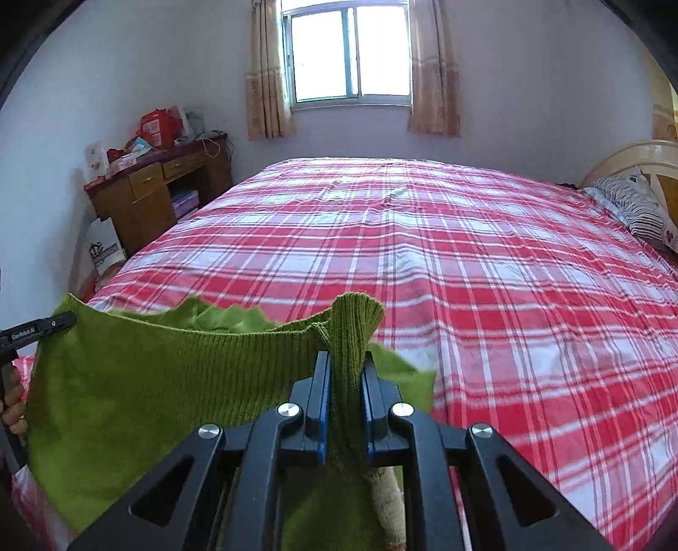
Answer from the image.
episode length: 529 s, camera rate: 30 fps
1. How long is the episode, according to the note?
529 s
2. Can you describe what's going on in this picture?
A black gripper in the foreground is pinching a green ribbed knit garment, while another black gripper, held by a hand, has hold of it at the left. Behind it is a bed with a red and white plaid cover. A cluttered wooden desk stands in the left corner, and a bright window with curtains is on the far wall.
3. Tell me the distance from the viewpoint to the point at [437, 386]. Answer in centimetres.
approx. 19.9 cm
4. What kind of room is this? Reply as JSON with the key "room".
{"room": "bedroom"}
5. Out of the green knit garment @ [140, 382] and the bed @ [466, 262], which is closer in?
the green knit garment
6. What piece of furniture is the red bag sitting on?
The wooden desk
